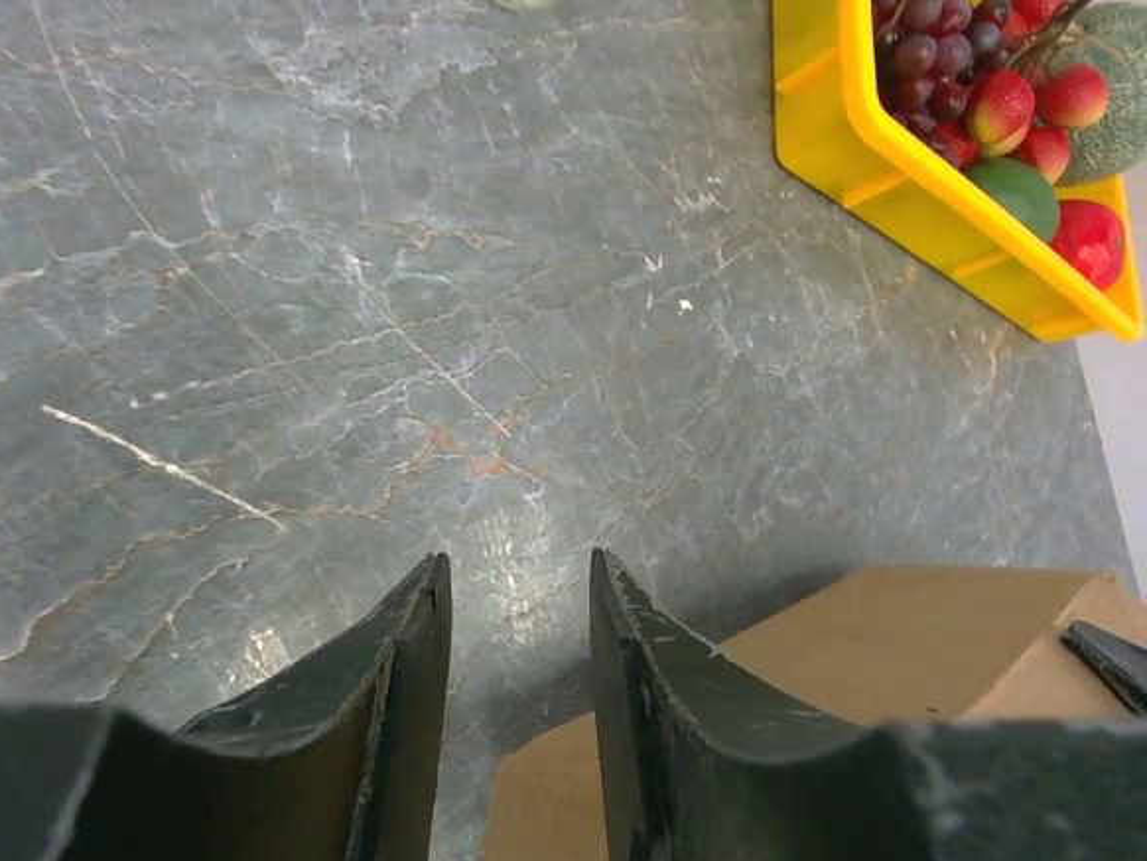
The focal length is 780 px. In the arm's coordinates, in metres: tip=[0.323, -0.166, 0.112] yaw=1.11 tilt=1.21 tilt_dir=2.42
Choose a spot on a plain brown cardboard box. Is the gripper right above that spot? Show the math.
Plain brown cardboard box: at (899, 641)
Where the gripper would land: (328, 612)
Error right in the image ≈ 0.162 m
Error up in the image ≈ -0.009 m
Image right, in the arm's axes = (cos(yaw), sin(yaw)) = (cos(1.11), sin(1.11)) = (0.445, 0.896)
Image up, in the arm's axes = (-sin(yaw), cos(yaw)) = (-0.896, 0.445)
Move = error right × image right + error up × image up = 0.162 × (0.445, 0.896) + (-0.009) × (-0.896, 0.445) = (0.080, 0.141) m
Goal = tip + move = (0.323, -0.166) + (0.080, 0.141) = (0.403, -0.025) m
Length of the move = √(0.080² + 0.141²) = 0.162 m
Lined up (within 0.02 m)? 0.162 ≥ 0.02, so no
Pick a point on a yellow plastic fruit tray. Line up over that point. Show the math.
Yellow plastic fruit tray: at (838, 138)
Where the gripper would land: (328, 612)
Error right in the image ≈ 0.233 m
Error up in the image ≈ 0.241 m
Image right, in the arm's axes = (cos(yaw), sin(yaw)) = (cos(1.11), sin(1.11)) = (0.445, 0.896)
Image up, in the arm's axes = (-sin(yaw), cos(yaw)) = (-0.896, 0.445)
Move = error right × image right + error up × image up = 0.233 × (0.445, 0.896) + 0.241 × (-0.896, 0.445) = (-0.112, 0.316) m
Goal = tip + move = (0.323, -0.166) + (-0.112, 0.316) = (0.211, 0.150) m
Length of the move = √((-0.112)² + 0.316²) = 0.335 m
Lined up before the move (within 0.02 m)? 0.335 ≥ 0.02, so no
